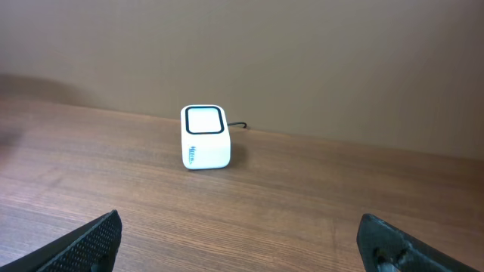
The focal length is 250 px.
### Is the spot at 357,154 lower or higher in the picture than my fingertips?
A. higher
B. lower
A. higher

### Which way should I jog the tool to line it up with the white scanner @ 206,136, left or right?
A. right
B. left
B. left

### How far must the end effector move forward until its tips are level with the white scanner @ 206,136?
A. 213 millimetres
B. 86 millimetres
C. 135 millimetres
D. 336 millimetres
D. 336 millimetres

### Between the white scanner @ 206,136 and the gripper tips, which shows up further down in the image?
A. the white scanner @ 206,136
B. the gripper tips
B. the gripper tips

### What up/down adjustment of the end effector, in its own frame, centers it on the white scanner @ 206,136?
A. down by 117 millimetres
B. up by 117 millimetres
A. down by 117 millimetres

